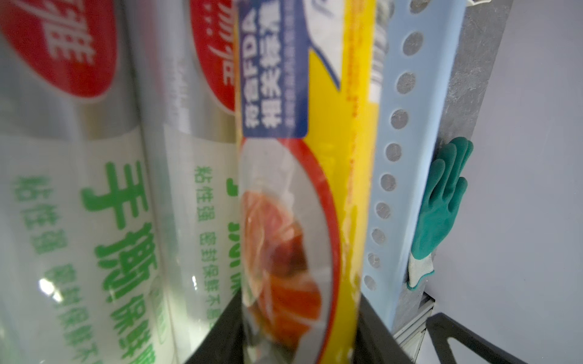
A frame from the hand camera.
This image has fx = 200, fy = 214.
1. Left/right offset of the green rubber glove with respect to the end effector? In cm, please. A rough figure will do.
21cm right
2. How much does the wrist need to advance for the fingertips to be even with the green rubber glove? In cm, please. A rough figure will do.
Approximately 17cm
